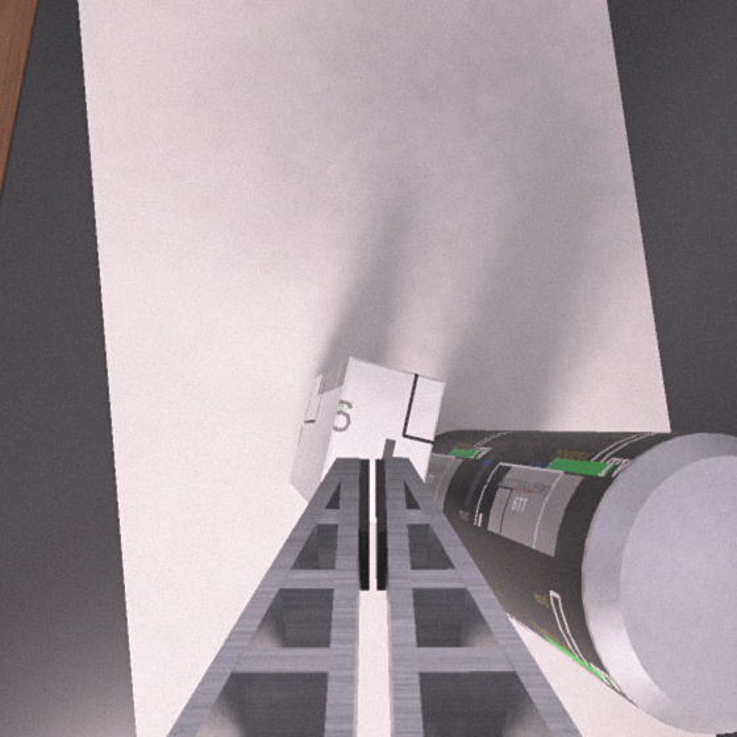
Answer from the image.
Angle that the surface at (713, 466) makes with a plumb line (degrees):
90°
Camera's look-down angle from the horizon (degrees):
77°
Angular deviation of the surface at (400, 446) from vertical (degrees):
90°
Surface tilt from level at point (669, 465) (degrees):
45°
